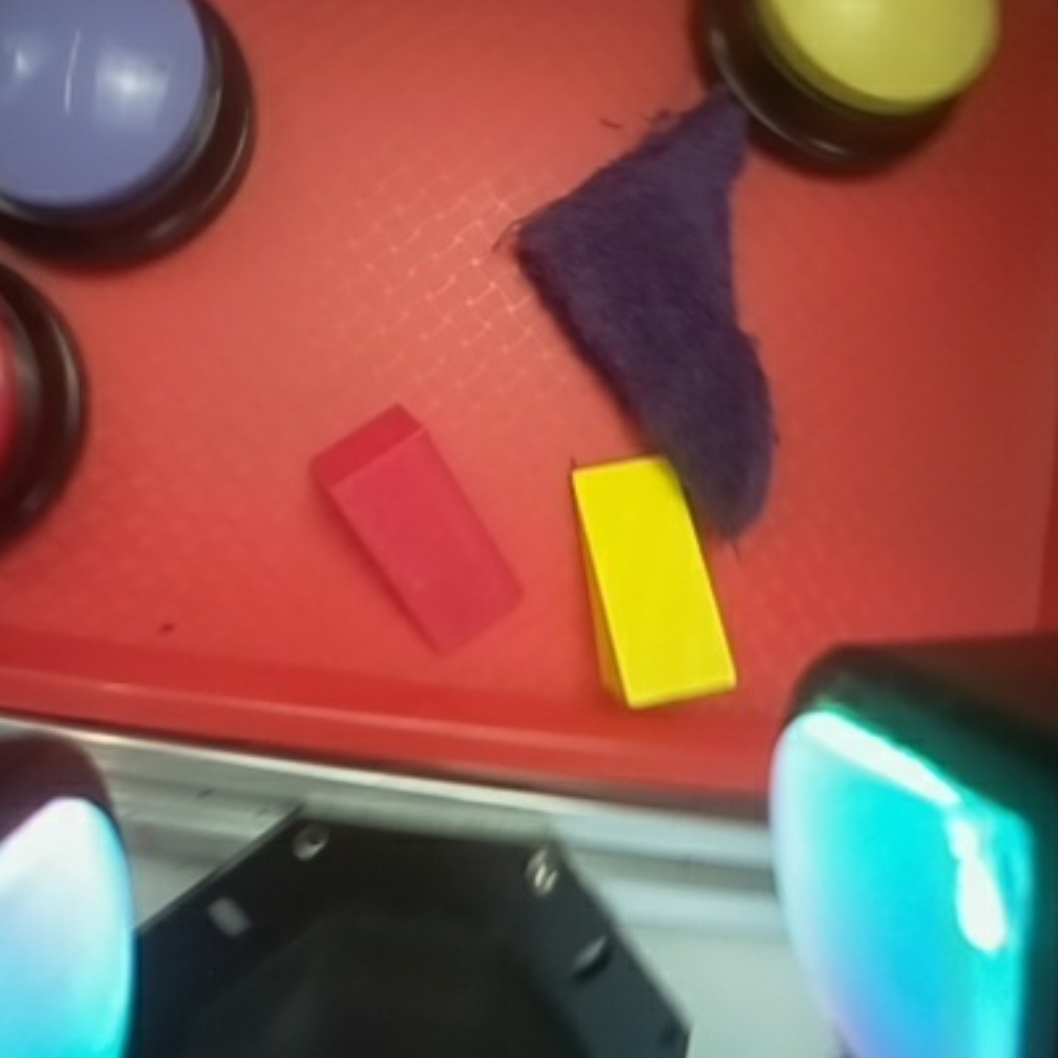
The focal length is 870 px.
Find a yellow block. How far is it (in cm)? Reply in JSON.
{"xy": [663, 642], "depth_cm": 23.4}
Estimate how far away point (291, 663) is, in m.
0.239
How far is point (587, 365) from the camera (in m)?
0.249
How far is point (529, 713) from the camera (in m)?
0.239
